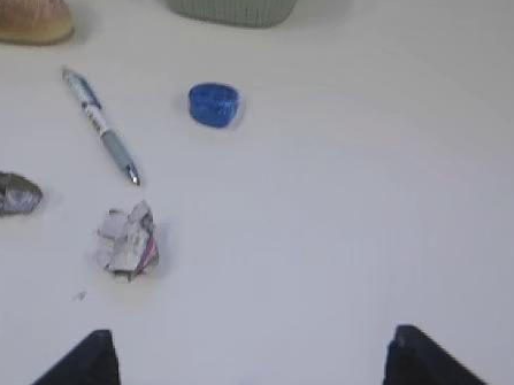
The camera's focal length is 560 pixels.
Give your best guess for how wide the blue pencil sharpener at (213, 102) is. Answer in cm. 3.9 cm
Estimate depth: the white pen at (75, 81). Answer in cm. 46.8 cm
